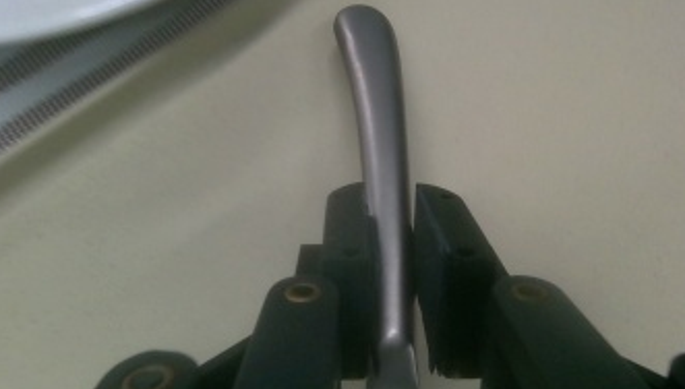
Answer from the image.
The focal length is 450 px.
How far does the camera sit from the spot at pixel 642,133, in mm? 152 mm.
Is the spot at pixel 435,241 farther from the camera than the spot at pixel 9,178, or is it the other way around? The spot at pixel 9,178.
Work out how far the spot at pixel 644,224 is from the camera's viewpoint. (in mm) 143 mm.
